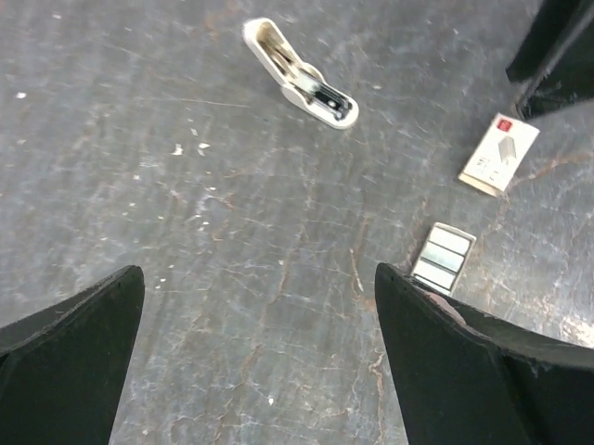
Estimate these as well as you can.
(1) Would moving the gripper 9 centimeters in its pointing direction leave it still before the white staple box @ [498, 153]?
Solution: Yes
(2) What advance is still needed to bring the fingertips level with the stapler? [centimetres]
Solution: 22.5 centimeters
(3) How far does the white staple box sit to either side of the jaws? [centimetres]
Solution: Right: 17.4 centimeters
(4) Operator check: the stapler left or right of TCP?
Solution: Right
